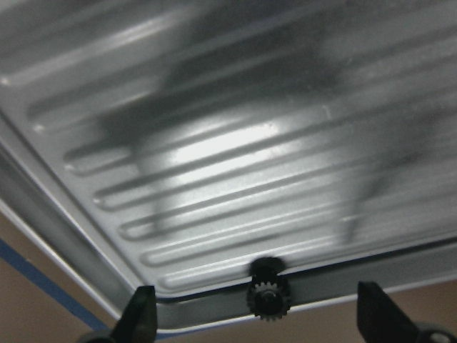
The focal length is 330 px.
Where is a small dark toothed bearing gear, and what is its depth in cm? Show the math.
Pixel: (268, 292)
Opposite edges: (268, 257), (268, 320)
Size in the image = 320 - 257 = 63 px
Actual size ~ 2.9 cm
Depth = focal length * actual size / size in the image = 330 * 2.9 / 63 = 15.2 cm
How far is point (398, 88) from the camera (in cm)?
11.1
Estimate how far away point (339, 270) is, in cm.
16.8
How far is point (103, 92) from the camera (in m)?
0.110
